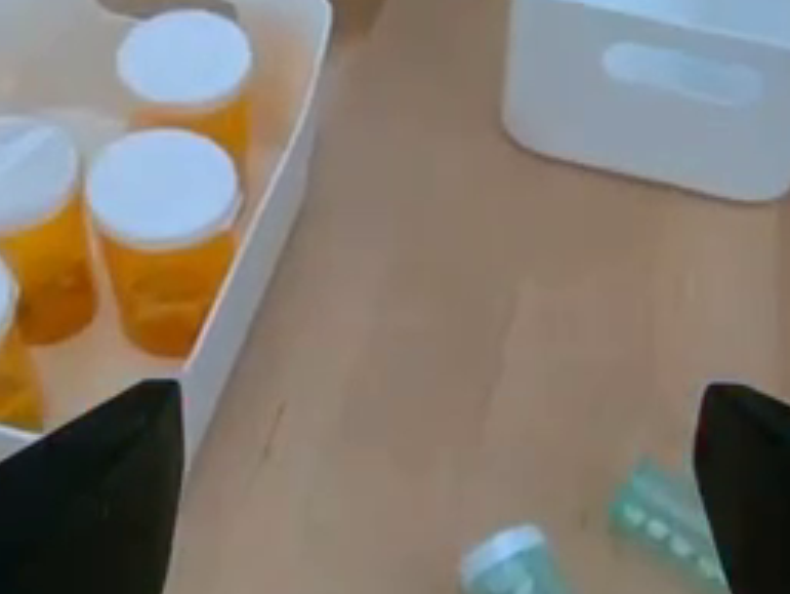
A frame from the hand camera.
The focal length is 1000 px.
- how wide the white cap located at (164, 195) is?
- The span of the white cap located at (164, 195) from edge to edge is 4.4 centimetres.
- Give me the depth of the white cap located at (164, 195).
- The distance between the camera and the white cap located at (164, 195) comes out to 29.4 centimetres.
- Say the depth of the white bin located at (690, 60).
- The camera is separated from the white bin located at (690, 60) by 37.3 centimetres.
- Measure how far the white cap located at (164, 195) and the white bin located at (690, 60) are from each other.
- Measured point to point, the white cap located at (164, 195) and the white bin located at (690, 60) are 20.7 centimetres apart.
